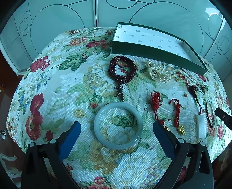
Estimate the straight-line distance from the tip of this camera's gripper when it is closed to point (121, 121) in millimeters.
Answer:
7

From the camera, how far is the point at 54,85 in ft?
0.504

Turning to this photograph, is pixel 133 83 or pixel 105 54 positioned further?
pixel 105 54

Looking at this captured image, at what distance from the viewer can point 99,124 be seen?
124 millimetres

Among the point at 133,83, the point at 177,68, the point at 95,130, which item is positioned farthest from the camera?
the point at 177,68

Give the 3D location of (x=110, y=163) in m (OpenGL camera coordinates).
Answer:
(-0.009, -0.090, -0.097)

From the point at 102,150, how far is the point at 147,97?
0.367 ft

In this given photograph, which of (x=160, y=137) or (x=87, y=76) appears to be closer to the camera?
(x=160, y=137)

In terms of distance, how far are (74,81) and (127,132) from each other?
133 mm

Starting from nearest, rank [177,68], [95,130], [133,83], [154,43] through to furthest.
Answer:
1. [95,130]
2. [133,83]
3. [177,68]
4. [154,43]

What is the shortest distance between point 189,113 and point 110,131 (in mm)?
159

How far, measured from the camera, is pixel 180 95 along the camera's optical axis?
0.156m

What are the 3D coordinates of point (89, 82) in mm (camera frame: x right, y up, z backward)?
(-51, 28, -158)

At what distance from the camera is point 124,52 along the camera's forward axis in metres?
0.194

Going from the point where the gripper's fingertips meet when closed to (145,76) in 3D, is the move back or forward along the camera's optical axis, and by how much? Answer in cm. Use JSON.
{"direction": "forward", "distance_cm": 4.1}

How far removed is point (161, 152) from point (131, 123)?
69mm

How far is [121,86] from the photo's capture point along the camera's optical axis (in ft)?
0.505

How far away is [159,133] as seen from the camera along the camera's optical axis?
8.9 cm

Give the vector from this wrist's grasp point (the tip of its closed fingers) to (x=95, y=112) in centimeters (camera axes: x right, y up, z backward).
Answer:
(-3.3, 1.2, -0.2)

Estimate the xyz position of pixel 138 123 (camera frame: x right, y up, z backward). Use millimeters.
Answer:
(32, -38, -125)

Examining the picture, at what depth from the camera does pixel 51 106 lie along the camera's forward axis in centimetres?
13.2

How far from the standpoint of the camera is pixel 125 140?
0.377 ft

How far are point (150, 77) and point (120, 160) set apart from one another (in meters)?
0.159

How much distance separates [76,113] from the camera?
12.9 cm

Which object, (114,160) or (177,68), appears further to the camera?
(177,68)

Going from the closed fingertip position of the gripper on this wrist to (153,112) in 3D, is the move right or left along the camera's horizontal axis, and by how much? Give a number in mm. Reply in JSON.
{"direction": "right", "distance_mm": 60}

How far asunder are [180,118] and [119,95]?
0.406 feet
